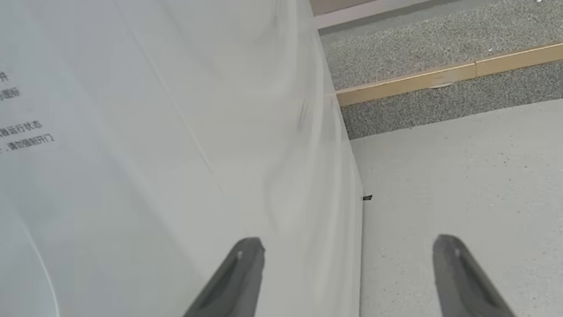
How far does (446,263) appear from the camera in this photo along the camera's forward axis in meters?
0.093

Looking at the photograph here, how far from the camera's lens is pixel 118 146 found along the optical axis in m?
0.197

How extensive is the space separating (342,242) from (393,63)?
50.9cm

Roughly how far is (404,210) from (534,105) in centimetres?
38.4

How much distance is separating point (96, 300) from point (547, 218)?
0.604 metres

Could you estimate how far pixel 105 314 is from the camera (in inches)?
10.78

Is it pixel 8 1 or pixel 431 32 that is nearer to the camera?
pixel 8 1

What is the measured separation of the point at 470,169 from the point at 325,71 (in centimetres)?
33.2

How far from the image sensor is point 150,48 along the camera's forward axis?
226mm

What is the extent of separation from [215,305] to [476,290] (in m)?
0.054

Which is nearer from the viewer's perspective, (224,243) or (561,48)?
(224,243)

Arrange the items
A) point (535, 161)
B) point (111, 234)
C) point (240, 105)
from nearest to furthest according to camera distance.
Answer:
point (111, 234) < point (240, 105) < point (535, 161)

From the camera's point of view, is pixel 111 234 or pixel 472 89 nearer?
pixel 111 234

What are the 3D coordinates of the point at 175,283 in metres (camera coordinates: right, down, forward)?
(-0.058, 0.069, 0.244)

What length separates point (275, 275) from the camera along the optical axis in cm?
32.0

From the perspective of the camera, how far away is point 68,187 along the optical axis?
0.211m

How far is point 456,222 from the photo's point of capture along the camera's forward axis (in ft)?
2.136

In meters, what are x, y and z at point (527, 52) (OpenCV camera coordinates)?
(0.471, -0.207, 0.779)

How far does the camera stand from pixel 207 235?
0.246 m

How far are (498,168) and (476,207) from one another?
0.107 m

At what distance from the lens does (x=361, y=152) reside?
35.15 inches

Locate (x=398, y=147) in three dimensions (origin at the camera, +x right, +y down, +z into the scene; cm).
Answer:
(23.9, -2.3, 86.4)

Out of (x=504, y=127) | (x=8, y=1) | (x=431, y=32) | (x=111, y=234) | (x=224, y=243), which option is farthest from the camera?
(x=431, y=32)
